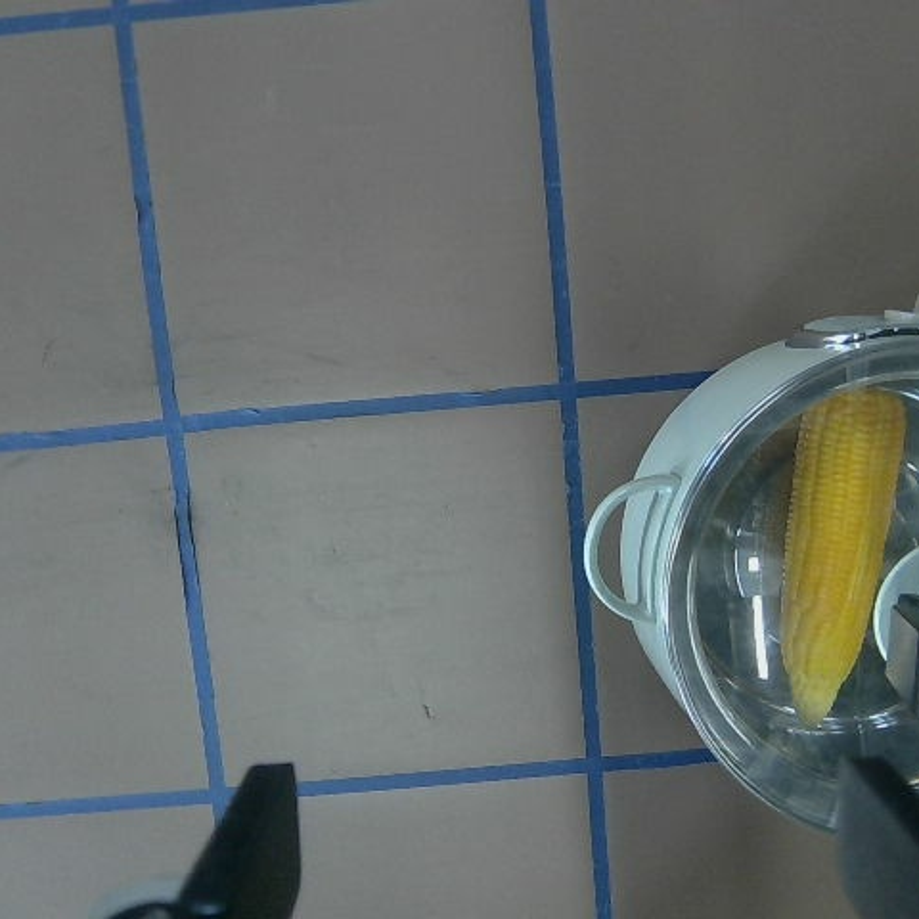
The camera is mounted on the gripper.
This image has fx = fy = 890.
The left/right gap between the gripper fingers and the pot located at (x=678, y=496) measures 7.5cm to the right.
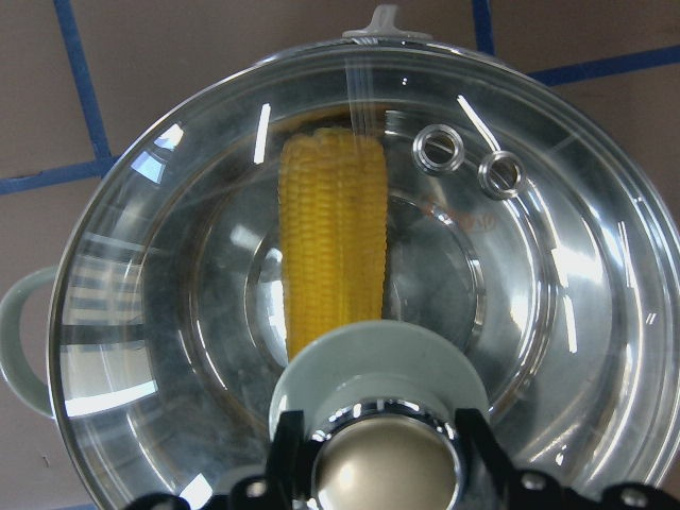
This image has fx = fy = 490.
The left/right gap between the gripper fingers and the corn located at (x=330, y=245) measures 1.7cm to the left.
